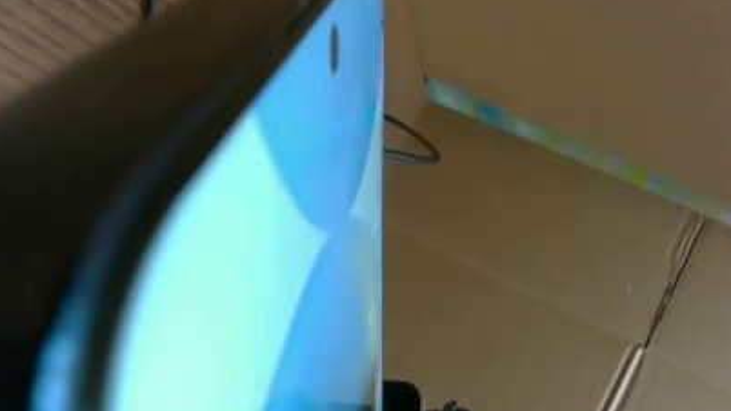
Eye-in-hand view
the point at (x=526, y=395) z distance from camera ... 0.833 m.
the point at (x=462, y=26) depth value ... 0.733 m.
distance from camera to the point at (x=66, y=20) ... 0.301 m.
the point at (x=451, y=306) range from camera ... 0.886 m.
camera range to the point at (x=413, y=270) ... 0.914 m.
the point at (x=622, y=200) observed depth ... 0.890 m.
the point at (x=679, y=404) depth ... 0.799 m.
